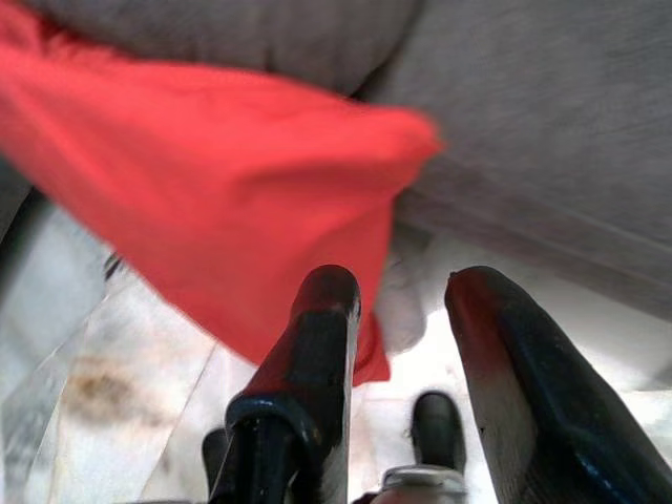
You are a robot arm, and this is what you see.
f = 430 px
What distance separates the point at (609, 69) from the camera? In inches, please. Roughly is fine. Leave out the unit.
9
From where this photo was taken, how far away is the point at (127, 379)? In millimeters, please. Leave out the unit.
772
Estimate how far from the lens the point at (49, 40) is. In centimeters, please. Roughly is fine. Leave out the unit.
22
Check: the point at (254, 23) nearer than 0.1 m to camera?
no
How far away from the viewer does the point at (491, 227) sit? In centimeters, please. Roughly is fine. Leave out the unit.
30
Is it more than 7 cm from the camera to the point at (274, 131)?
yes
